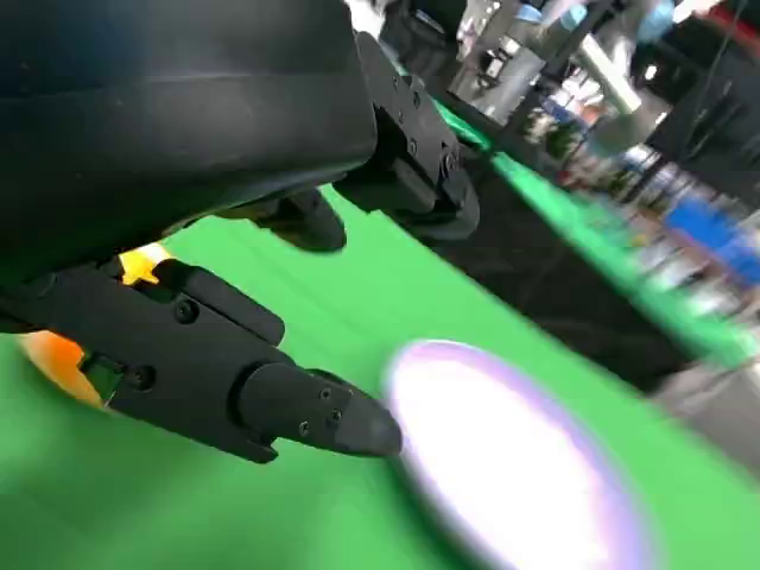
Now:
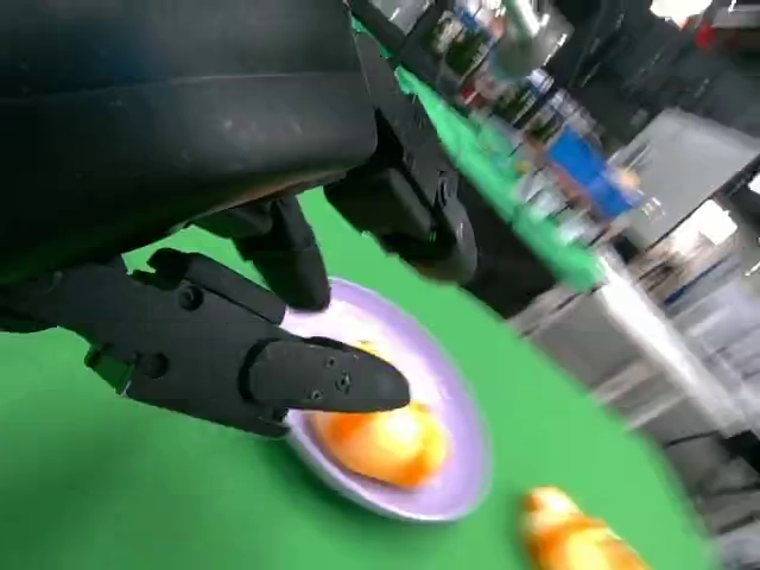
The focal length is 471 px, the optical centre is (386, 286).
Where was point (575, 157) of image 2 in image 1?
[699, 220]
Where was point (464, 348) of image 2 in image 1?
[599, 421]
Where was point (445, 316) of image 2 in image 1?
[573, 386]
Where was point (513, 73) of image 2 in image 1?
[614, 149]
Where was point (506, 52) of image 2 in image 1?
[606, 130]
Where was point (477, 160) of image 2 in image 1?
[588, 233]
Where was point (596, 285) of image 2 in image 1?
[747, 362]
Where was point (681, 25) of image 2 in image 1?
out of view
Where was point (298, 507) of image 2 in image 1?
out of view
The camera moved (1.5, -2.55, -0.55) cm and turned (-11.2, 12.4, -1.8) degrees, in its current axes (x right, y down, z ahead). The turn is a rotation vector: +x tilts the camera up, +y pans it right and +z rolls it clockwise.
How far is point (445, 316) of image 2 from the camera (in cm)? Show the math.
Match in image 1: (573, 386)
Lens distortion: small
Corrected for the turn = (573, 386) rotated by (11.2, -12.4, 1.8) degrees = (458, 293)
Disparity in y = 293 − 316 = -23 px
Pixels from centre = 293 − 286 = 7 px
Depth = (focal length × move down − pixels from centre × move ahead) ÷ disparity = (471 × (-2.55) − 7 × (-0.55)) ÷ (-23) = (-1201.05 − (-3.85)) ÷ (-23) = -1197.2 ÷ (-23) = 52.1 cm
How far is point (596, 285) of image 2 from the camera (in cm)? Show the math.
Match in image 1: (747, 362)
Lens distortion: small
Corrected for the turn = (747, 362) rotated by (11.2, -12.4, 1.8) degrees = (602, 274)
Disparity in y = 274 − 285 = -11 px
Pixels from centre = 274 − 286 = -12 px
Depth = (focal length × move down − pixels from centre × move ahead) ÷ disparity = (471 × (-2.55) − (-12) × (-0.55)) ÷ (-11) = (-1201.05 − 6.6) ÷ (-11) = -1207.65 ÷ (-11) = 109.8 cm
